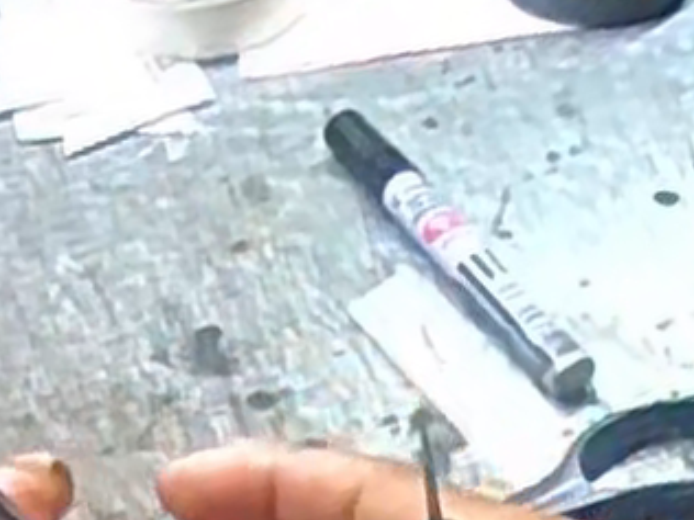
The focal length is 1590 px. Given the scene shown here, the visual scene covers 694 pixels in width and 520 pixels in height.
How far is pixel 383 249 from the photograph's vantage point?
0.50 m

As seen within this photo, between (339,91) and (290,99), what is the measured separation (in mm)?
17

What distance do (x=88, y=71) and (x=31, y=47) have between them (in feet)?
0.09

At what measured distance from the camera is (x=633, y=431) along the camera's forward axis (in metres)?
0.43

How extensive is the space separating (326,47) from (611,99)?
4.11 inches

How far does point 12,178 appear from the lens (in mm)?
539

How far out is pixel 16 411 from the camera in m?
0.47

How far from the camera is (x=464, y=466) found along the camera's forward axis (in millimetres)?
438

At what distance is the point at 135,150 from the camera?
0.54m

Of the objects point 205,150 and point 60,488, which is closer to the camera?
point 60,488

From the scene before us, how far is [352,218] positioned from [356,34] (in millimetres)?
92

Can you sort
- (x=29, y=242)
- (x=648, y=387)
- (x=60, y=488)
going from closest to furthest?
(x=60, y=488) → (x=648, y=387) → (x=29, y=242)

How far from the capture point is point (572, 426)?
1.450 feet

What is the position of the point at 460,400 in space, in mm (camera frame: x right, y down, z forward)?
(33, 40, 455)

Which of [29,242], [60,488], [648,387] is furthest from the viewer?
[29,242]

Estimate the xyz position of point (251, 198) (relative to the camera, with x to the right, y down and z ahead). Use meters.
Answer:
(-0.030, -0.020, 0.522)

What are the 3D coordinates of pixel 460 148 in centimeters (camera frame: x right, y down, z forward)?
(3.8, -3.7, 52.8)

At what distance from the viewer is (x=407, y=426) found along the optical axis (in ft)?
1.49

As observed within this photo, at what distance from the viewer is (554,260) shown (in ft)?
1.60

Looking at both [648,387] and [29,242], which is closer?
[648,387]

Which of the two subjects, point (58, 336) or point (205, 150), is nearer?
point (58, 336)

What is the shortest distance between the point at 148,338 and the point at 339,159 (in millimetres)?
90

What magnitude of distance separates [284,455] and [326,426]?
5.63 inches
